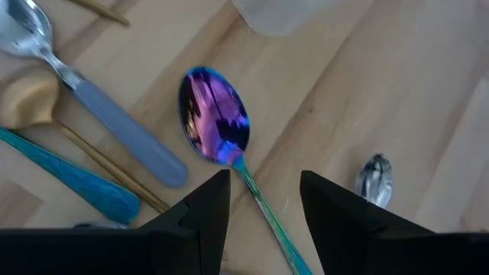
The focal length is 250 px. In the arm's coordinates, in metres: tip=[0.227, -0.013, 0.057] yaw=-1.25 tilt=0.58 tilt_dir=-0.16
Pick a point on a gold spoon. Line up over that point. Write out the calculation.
Gold spoon: at (29, 95)
Where the gripper would land: (234, 181)
Offset right in the picture ≈ -0.120 m
Offset up in the picture ≈ 0.048 m
Picture right, in the arm's axes = (cos(yaw), sin(yaw)) = (cos(-1.25), sin(-1.25)) = (0.315, -0.949)
Picture up, in the arm's axes = (-sin(yaw), cos(yaw)) = (0.949, 0.315)
Move = offset right · picture right + offset up · picture up = -0.120 · (0.315, -0.949) + 0.048 · (0.949, 0.315) = (0.008, 0.129) m
Target = tip + move = (0.227, -0.013) + (0.008, 0.129) = (0.235, 0.116) m
Distance to move = √(0.008² + 0.129²) = 0.129 m
Lined up to begin with (within 0.02 m)? 0.129 ≥ 0.02, so no
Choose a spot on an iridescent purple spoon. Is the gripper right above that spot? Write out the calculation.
Iridescent purple spoon: at (212, 113)
Where the gripper would land: (234, 181)
Offset right in the picture ≈ -0.019 m
Offset up in the picture ≈ 0.041 m
Picture right, in the arm's axes = (cos(yaw), sin(yaw)) = (cos(-1.25), sin(-1.25)) = (0.315, -0.949)
Picture up, in the arm's axes = (-sin(yaw), cos(yaw)) = (0.949, 0.315)
Move = offset right · picture right + offset up · picture up = -0.019 · (0.315, -0.949) + 0.041 · (0.949, 0.315) = (0.033, 0.031) m
Target = tip + move = (0.227, -0.013) + (0.033, 0.031) = (0.260, 0.018) m
Distance to move = √(0.033² + 0.031²) = 0.045 m
Lined up (within 0.02 m)? 0.045 ≥ 0.02, so no
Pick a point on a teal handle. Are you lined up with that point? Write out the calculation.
Teal handle: at (109, 198)
Where the gripper would land: (234, 181)
Offset right in the picture ≈ -0.076 m
Offset up in the picture ≈ -0.010 m
Picture right, in the arm's axes = (cos(yaw), sin(yaw)) = (cos(-1.25), sin(-1.25)) = (0.315, -0.949)
Picture up, in the arm's axes = (-sin(yaw), cos(yaw)) = (0.949, 0.315)
Move = offset right · picture right + offset up · picture up = -0.076 · (0.315, -0.949) + (-0.010) · (0.949, 0.315) = (-0.033, 0.069) m
Target = tip + move = (0.227, -0.013) + (-0.033, 0.069) = (0.194, 0.056) m
Distance to move = √((-0.033)² + 0.069²) = 0.076 m
Lined up (within 0.02 m)? 0.076 ≥ 0.02, so no
